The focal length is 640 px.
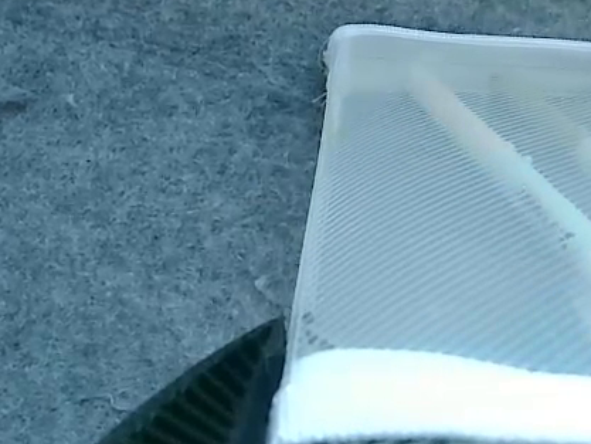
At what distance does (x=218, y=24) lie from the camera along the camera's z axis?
28.6 cm

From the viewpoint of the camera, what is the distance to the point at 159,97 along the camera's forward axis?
0.287 metres

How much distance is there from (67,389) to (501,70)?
0.231 metres

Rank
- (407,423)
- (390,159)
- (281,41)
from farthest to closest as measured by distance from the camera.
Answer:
(281,41) > (390,159) > (407,423)

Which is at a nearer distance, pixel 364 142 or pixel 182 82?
pixel 364 142

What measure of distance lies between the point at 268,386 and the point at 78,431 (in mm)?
200

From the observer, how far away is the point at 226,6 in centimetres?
28.6

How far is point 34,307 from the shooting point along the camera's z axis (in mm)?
288

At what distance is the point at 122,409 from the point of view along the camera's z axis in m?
0.282

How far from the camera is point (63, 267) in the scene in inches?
11.33

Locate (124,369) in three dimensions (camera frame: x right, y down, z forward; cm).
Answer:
(-7.6, 6.5, 28.2)

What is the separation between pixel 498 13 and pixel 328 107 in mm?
82

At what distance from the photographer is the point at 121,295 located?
28.4 cm

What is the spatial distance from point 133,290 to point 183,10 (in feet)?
0.411

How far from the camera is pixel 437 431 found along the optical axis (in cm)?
9.3

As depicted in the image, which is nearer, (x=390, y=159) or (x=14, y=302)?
(x=390, y=159)

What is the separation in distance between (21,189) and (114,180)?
0.140ft

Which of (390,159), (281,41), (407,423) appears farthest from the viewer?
(281,41)

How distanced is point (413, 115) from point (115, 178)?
13.3 cm

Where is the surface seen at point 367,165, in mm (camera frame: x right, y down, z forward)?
(28, -22, 250)

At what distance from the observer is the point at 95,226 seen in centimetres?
28.7

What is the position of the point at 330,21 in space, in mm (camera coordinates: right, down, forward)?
(15, -86, 281)
